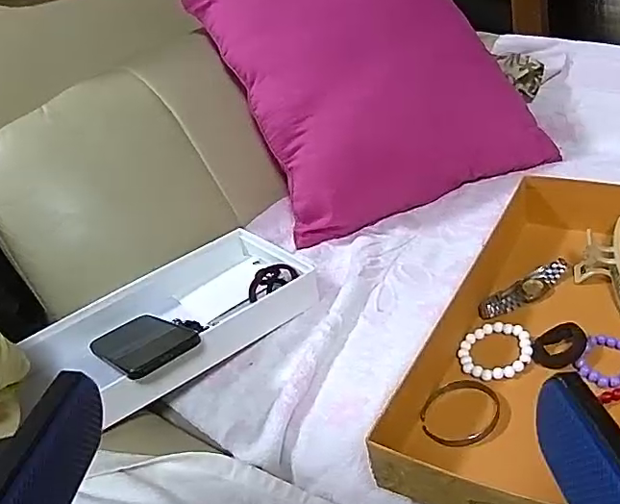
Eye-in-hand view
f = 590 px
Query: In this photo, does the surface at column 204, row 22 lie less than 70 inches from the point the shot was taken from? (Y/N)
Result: Y
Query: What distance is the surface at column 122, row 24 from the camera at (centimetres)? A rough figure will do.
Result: 74 centimetres
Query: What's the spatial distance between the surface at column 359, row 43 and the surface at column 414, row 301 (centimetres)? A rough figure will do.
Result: 33 centimetres
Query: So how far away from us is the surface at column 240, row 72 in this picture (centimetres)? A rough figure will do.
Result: 70 centimetres
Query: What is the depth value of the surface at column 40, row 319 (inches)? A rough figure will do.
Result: 26 inches
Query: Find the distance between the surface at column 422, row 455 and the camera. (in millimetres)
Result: 419 millimetres
